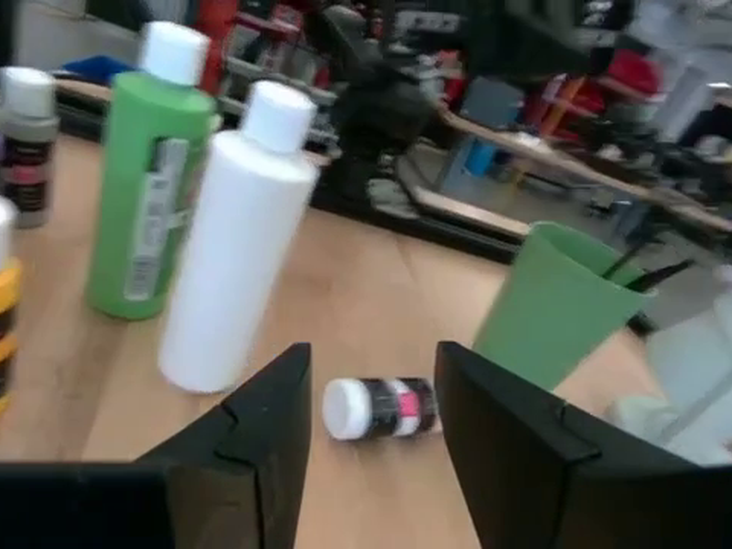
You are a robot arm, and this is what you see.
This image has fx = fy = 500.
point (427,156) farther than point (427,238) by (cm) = 328.4
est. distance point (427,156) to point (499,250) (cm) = 338.2
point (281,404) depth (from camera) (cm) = 7.3
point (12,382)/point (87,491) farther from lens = point (12,382)
